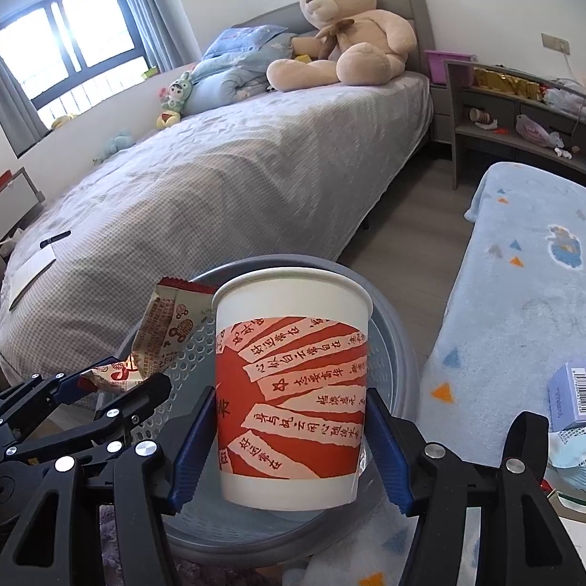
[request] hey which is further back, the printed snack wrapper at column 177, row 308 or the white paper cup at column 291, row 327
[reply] printed snack wrapper
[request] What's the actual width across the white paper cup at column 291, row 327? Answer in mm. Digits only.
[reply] 53
